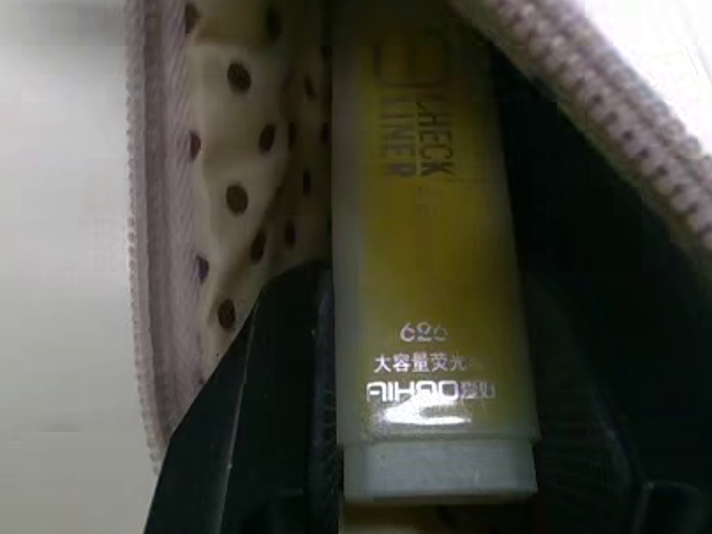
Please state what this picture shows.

The picture shows a yellow highlighter with printed text on its barrel, positioned at the opening of a zippered pouch with a polka-dot lining, with dark gripper parts on either side of it.

Camera distance of the yellow highlighter near x=429, y=279? Give it in m.

0.083

distance the yellow highlighter near x=429, y=279 and pixel x=499, y=452
Give it in m.

0.021

For this image, determine the depth of pixel x=333, y=529. Give it in m.

0.066

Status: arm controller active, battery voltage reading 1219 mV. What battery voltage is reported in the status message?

The reported battery voltage is 1219 mV.

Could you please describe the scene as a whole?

A zippered pouch lies open on a pale surface, revealing a cream lining with dark polka dots. A flat yellow marker bearing printed lettering and Chinese characters is at the center, between dark gripper parts. The interior of the pouch is in shadow, while the area at the upper right is brightly lit.

